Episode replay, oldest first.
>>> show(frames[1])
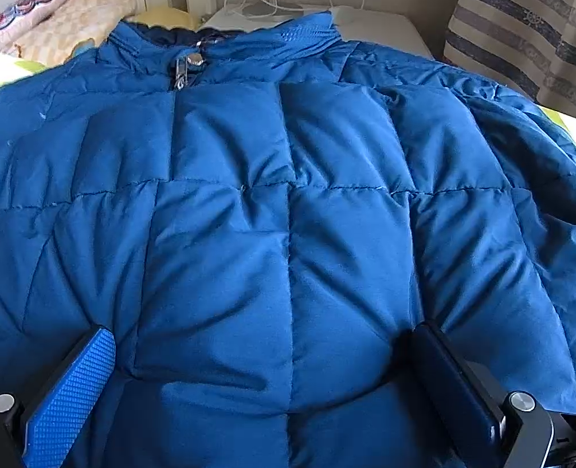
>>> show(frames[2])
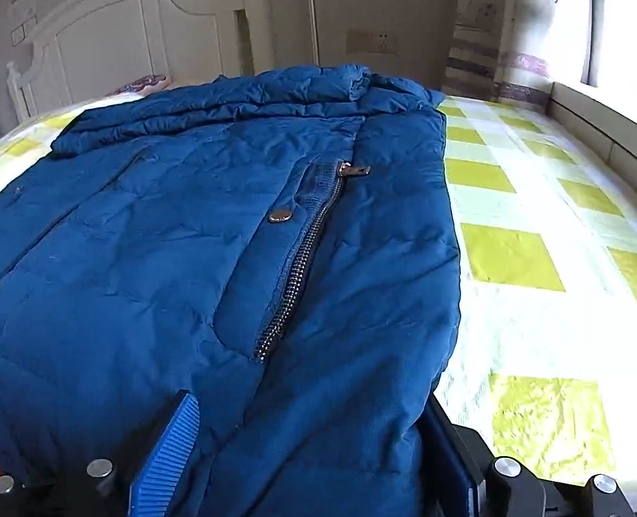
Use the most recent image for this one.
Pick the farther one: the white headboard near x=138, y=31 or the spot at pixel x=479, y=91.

the white headboard near x=138, y=31

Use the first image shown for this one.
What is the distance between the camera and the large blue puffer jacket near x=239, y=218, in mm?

112 millimeters

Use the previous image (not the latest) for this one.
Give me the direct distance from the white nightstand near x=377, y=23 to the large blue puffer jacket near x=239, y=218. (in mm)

819 millimeters

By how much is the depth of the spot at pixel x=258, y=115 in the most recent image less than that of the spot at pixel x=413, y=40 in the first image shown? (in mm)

315 millimeters

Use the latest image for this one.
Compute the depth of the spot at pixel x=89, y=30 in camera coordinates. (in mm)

1134 millimeters

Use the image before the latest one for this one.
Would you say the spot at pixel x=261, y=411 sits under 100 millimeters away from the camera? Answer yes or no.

yes

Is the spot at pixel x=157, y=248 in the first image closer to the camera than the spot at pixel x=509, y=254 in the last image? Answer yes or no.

yes

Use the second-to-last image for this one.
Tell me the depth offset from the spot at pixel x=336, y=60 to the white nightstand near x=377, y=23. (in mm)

514 millimeters

